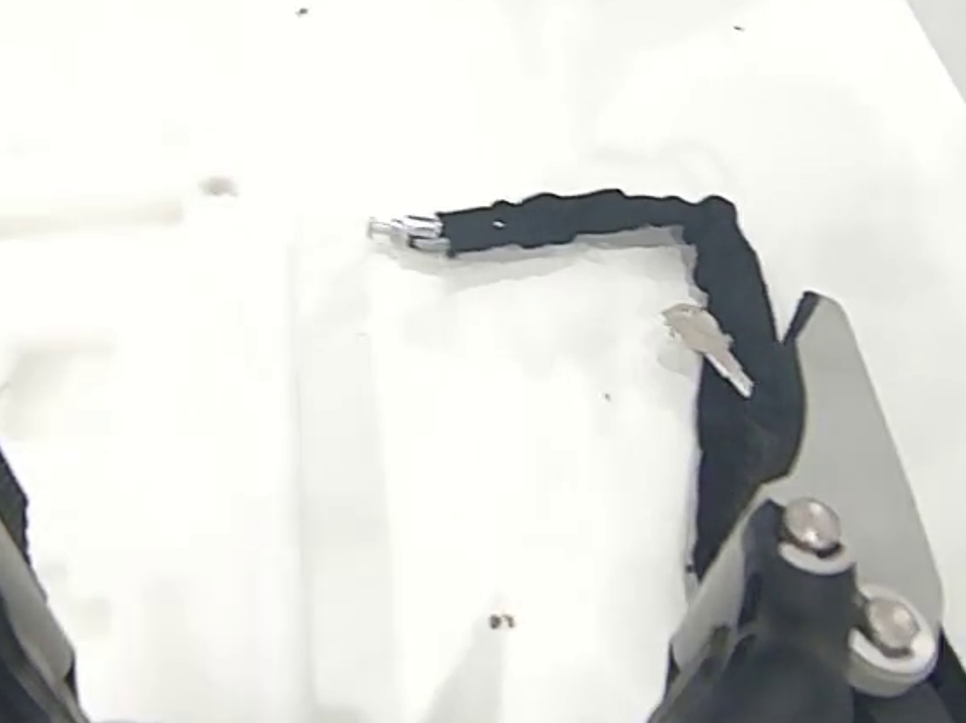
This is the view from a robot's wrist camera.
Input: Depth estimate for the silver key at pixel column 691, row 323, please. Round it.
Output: Around 0.37 metres
